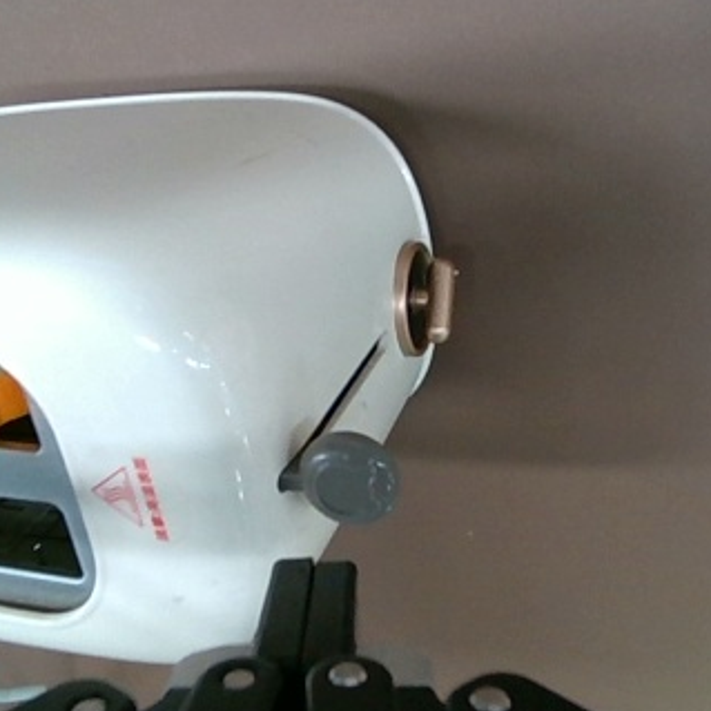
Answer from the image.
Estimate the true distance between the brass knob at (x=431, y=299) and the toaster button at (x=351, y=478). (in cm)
10.4
